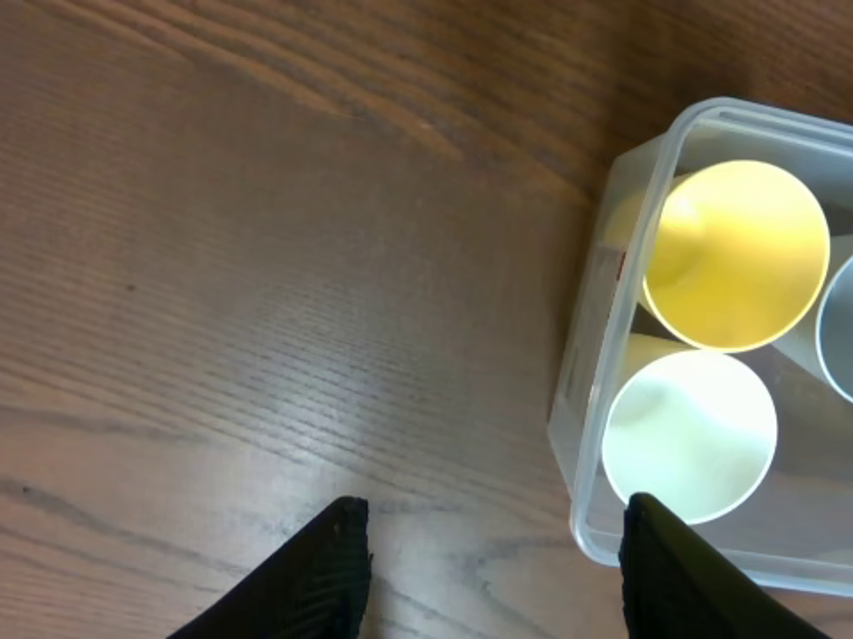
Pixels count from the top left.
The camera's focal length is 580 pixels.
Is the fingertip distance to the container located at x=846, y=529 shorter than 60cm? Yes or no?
Yes
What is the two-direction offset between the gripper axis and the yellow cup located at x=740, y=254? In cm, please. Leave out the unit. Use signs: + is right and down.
[12.2, 2.0]
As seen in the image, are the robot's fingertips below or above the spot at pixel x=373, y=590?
Above
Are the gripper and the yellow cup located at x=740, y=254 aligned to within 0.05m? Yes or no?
No
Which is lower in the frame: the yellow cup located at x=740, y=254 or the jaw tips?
The jaw tips
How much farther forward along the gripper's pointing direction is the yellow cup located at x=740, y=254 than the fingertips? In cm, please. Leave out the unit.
18.9
